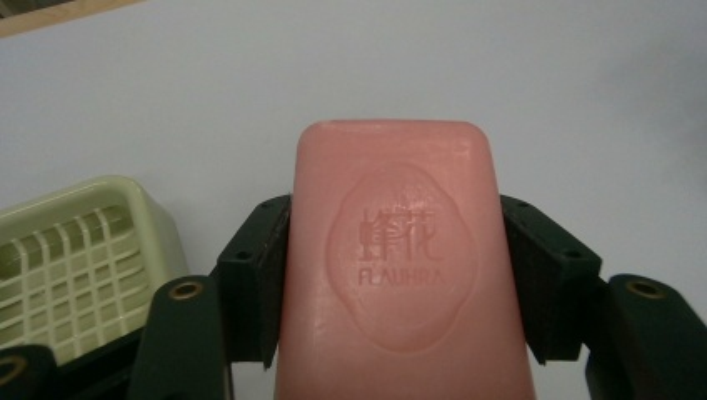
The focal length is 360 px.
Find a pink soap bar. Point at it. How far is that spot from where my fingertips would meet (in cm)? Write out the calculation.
Where the fingertips would meet: at (386, 220), depth ≈ 11.2 cm
Pink soap bar: at (404, 329), depth ≈ 6.5 cm
Ahead = object depth - fingertip depth = 6.5 - 11.2 = -4.7 cm
Right of the fingertips ≈ -0.1 cm
Down from the fingertips ≈ 1.7 cm
Total distance = √(ahead² + right² + down²) = √((-4.7)² + (-0.1)² + 1.7²) = 5.0 cm
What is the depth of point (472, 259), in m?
0.070
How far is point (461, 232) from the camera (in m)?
0.072
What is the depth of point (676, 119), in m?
0.233
